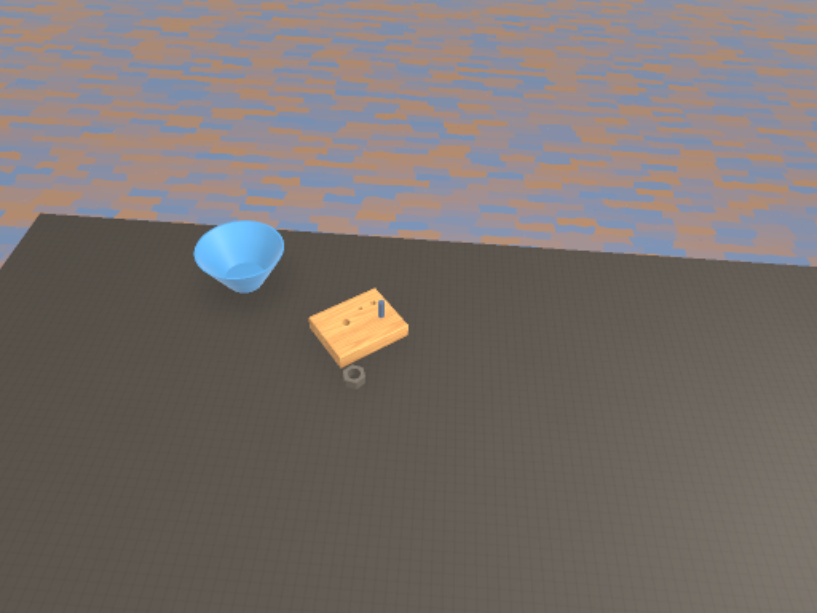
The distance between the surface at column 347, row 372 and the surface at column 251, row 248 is 194 mm.
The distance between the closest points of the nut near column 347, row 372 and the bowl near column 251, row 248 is 129 mm.
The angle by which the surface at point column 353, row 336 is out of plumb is 90°.
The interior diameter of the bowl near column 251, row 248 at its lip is 86 mm.
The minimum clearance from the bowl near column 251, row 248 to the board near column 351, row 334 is 62 mm.
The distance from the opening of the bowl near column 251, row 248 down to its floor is 39 mm.
